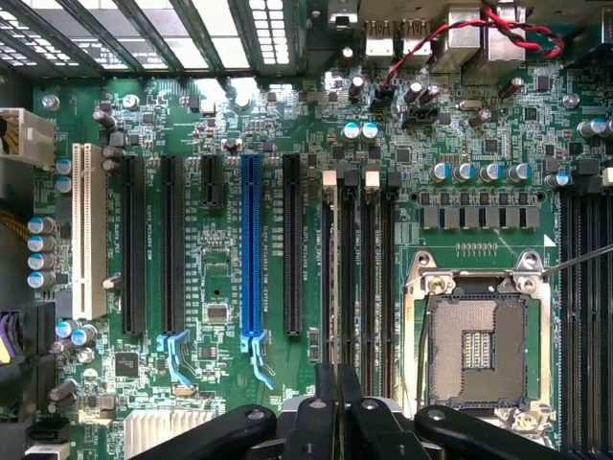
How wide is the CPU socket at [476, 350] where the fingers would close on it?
around 5.0 cm

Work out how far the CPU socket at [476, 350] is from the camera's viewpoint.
around 19.3 cm

